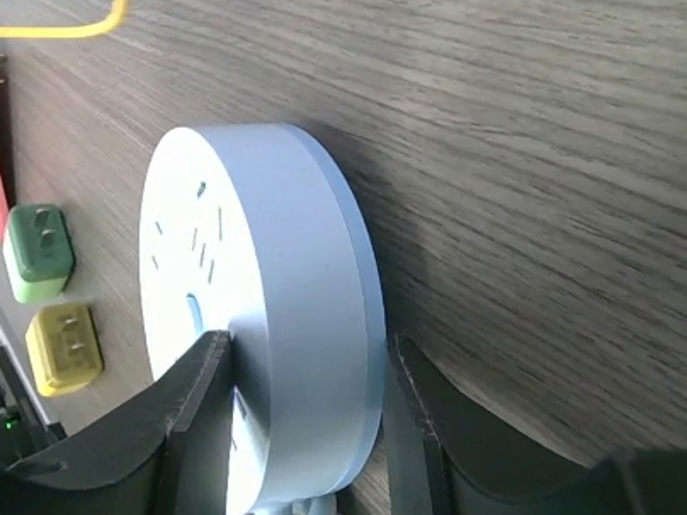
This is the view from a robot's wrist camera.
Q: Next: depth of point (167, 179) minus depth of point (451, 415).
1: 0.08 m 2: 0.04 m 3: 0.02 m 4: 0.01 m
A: 1
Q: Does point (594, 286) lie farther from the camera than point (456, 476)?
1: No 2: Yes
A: 2
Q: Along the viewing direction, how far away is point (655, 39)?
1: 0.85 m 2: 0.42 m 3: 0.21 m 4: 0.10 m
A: 4
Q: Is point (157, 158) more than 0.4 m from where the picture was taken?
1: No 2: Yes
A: 1
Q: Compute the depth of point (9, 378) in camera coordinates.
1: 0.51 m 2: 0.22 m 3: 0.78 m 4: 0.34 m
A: 1
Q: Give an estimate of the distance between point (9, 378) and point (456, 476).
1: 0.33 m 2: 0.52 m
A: 2
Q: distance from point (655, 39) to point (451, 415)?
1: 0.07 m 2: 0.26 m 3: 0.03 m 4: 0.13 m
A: 1
